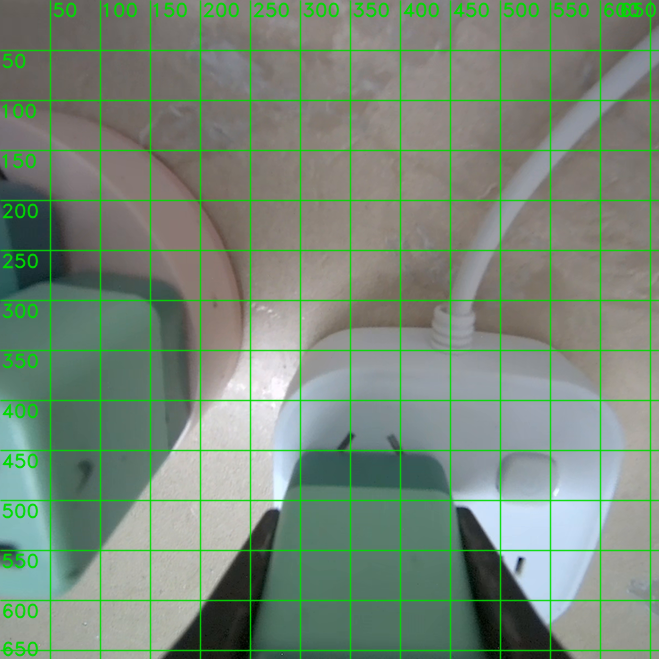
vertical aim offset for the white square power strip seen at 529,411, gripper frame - 25 mm up
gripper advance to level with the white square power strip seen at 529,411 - 15 mm
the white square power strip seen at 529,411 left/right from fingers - 44 mm right
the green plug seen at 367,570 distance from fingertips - 24 mm
